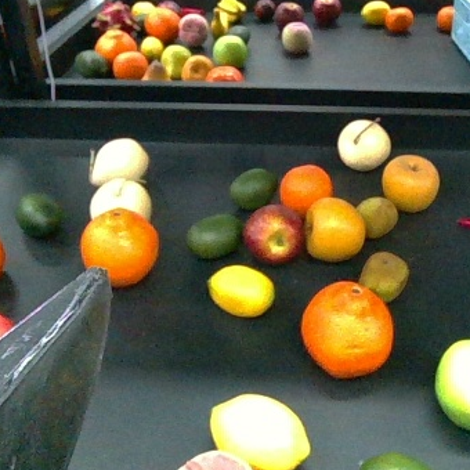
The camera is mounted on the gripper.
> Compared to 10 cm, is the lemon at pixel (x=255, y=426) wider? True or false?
False.
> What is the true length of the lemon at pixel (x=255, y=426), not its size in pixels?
8.8 cm.
